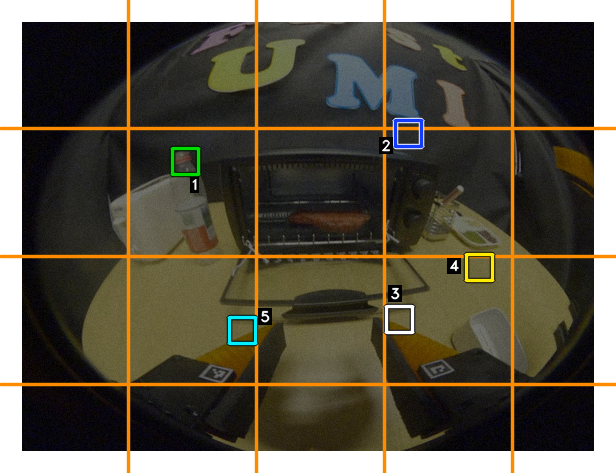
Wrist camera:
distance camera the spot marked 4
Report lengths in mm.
The image puts the spot marked 4 at a depth of 286 mm.
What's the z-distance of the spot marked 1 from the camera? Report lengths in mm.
The camera is separated from the spot marked 1 by 237 mm.
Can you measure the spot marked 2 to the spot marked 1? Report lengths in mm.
The Euclidean distance from the spot marked 2 to the spot marked 1 measures 668 mm.
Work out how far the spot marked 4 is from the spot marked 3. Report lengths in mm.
In the real scene, the spot marked 4 and the spot marked 3 are separated by 266 mm, point to point.
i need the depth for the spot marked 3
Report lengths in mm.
The spot marked 3 is at a depth of 216 mm.
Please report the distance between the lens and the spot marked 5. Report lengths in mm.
The spot marked 5 is at a depth of 212 mm.
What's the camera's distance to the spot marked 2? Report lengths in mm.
The range from the camera to the spot marked 2 is 508 mm.
